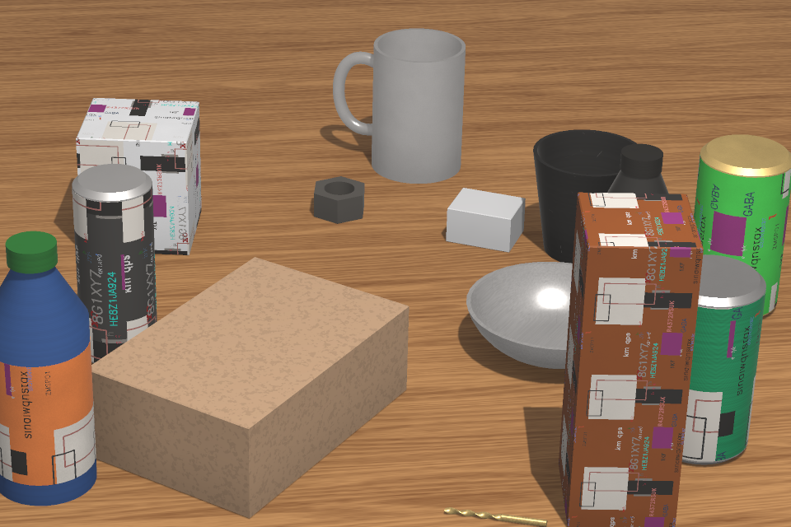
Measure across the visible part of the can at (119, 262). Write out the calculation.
Physical span ≈ 5.2 cm
Edges: (76, 265), (154, 261)
Span in pixels = √((154 - 76)² + (265 - 261)²) = 78 px
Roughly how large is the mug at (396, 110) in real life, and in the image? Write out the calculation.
Physical span ≈ 12.4 cm
Edges: (394, 181), (400, 30)
Span in pixels = √((400 - 394)² + (181 - 30)²) = 151 px
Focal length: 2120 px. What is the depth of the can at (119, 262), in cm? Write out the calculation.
Depth = focal length · physical span / span in pixels = 2120 · 5.2 / 78 = 141.3 cm
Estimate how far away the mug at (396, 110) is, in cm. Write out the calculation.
Depth = focal length · physical span / span in pixels = 2120 · 12.4 / 151 = 174.1 cm
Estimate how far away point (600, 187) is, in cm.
155.7
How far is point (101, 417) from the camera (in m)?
1.330
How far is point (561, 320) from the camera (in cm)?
151.6
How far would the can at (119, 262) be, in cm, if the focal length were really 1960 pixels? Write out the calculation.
Depth = focal length · physical span / span in pixels = 1960 · 5.2 / 78 = 130.7 cm
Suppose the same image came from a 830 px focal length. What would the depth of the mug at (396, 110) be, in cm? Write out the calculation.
Depth = focal length · physical span / span in pixels = 830 · 12.4 / 151 = 68.2 cm
